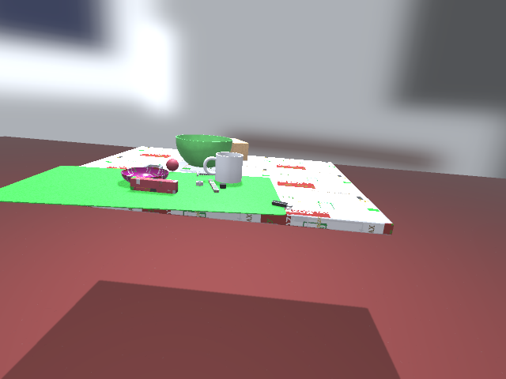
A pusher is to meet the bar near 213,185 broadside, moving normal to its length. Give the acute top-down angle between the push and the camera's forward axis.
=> About 74 deg.
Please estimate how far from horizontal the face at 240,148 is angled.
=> About 90 deg.
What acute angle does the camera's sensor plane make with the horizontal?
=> About 74 deg.
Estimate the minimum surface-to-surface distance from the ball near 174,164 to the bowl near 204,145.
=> About 6.0 cm.
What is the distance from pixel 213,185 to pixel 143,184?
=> About 17.8 cm.
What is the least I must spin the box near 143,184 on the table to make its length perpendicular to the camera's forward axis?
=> About 4 deg.
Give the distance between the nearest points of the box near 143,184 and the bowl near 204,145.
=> About 27.4 cm.
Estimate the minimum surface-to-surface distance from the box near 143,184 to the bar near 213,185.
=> About 9.1 cm.
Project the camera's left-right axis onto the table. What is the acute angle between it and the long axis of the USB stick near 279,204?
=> About 22 deg.
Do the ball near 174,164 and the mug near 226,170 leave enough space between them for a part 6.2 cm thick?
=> Yes.
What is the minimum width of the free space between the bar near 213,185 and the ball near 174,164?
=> About 14.3 cm.
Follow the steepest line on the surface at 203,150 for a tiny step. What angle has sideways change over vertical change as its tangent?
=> About 11 deg.
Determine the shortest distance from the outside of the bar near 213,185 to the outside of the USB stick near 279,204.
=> About 15.0 cm.
